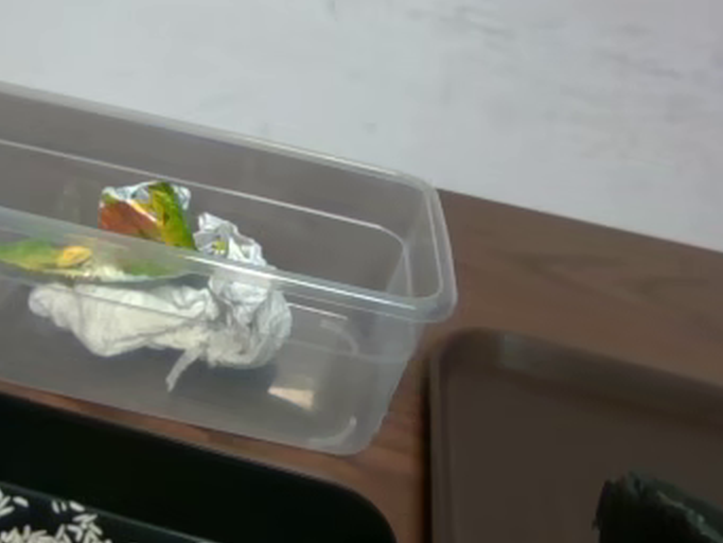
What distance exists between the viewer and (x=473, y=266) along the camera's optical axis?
20.90 inches

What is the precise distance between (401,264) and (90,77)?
368mm

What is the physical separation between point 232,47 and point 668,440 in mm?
427

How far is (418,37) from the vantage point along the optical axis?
0.564 m

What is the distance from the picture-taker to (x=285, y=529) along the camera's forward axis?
0.267 m

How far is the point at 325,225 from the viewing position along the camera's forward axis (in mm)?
391

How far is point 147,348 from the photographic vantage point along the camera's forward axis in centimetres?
30.0

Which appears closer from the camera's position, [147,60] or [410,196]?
[410,196]

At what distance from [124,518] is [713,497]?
298 millimetres

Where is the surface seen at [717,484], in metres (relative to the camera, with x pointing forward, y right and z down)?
(0.390, 0.186, 0.113)

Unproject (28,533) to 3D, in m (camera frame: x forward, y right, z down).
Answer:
(0.250, -0.128, 0.101)

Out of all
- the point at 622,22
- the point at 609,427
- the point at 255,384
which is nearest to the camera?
the point at 255,384

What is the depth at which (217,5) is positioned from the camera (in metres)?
0.550

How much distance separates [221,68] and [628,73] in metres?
0.331

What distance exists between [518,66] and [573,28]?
0.048 m

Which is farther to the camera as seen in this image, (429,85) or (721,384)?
(429,85)

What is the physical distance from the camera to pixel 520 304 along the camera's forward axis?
19.66 inches

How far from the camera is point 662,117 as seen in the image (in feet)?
1.957

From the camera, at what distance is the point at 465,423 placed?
1.235 feet

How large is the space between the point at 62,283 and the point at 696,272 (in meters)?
0.526

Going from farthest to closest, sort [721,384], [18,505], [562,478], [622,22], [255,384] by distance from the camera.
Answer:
1. [622,22]
2. [721,384]
3. [562,478]
4. [255,384]
5. [18,505]

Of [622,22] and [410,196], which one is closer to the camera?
[410,196]

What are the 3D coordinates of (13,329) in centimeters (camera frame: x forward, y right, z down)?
(29.2, -15.7, 2.6)
